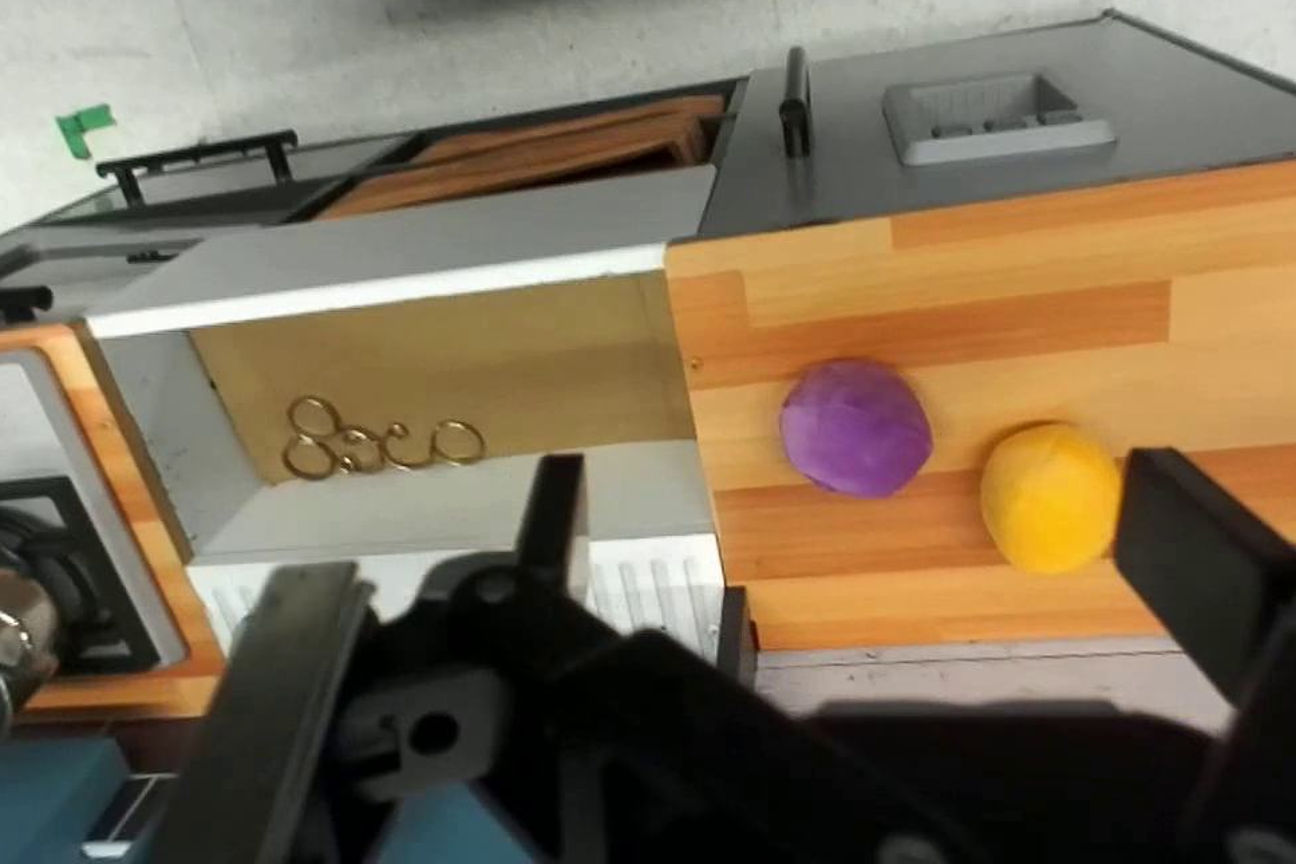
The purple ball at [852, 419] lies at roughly 43.2 centimeters from the camera.
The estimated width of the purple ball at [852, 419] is 6.6 centimeters.
